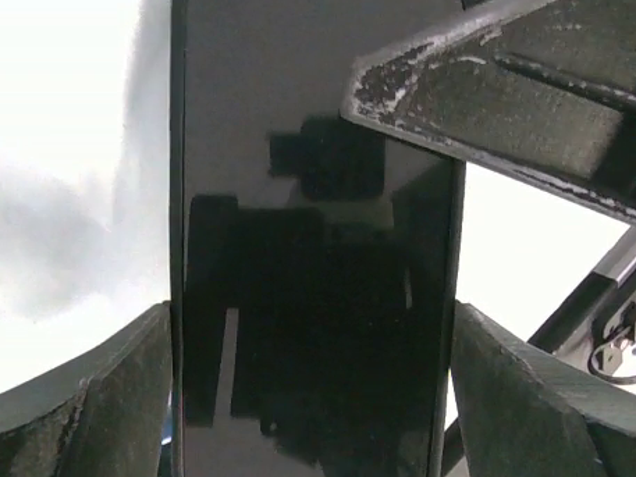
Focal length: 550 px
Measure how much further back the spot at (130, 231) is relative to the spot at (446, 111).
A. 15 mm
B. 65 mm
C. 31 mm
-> C
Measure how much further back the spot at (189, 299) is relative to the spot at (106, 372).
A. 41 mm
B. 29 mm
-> A
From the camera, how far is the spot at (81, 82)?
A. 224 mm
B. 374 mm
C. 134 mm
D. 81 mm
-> C
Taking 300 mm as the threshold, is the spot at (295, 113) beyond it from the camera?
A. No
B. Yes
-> A
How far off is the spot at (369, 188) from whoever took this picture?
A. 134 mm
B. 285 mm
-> A
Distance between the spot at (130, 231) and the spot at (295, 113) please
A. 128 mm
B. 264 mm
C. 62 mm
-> C
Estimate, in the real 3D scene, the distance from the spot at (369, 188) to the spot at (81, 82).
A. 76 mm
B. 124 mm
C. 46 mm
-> A
